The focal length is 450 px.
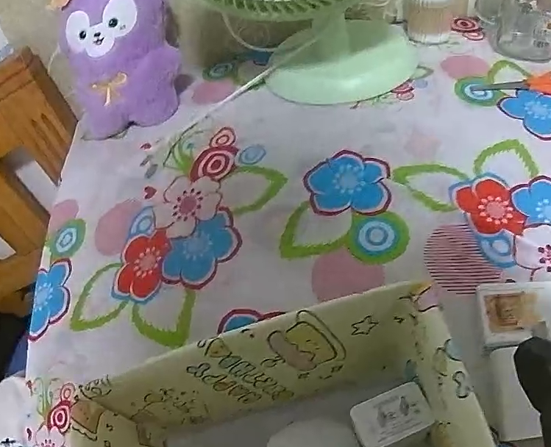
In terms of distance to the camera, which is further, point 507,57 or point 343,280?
point 507,57

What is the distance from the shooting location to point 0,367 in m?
0.720

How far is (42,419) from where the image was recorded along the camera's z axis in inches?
12.78

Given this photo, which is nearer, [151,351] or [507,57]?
[151,351]

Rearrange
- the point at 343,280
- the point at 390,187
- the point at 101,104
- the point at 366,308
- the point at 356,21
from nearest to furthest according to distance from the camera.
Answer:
the point at 366,308
the point at 343,280
the point at 390,187
the point at 101,104
the point at 356,21

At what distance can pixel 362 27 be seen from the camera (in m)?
0.527

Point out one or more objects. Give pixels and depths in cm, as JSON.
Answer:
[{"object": "box", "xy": [457, 388], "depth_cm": 16.9}]

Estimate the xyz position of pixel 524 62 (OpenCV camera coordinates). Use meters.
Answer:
(0.282, -0.213, 0.468)

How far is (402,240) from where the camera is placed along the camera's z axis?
339 mm

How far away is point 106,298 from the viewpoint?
38.1 centimetres

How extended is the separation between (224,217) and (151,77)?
0.695ft

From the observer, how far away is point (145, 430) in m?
0.253

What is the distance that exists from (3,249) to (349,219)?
0.687 m

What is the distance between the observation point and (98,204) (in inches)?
18.33

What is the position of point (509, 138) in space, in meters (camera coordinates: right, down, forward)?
(0.215, -0.091, 0.387)

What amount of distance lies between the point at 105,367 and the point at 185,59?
0.419 m

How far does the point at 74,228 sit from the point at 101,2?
0.824ft

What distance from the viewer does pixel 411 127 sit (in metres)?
0.420
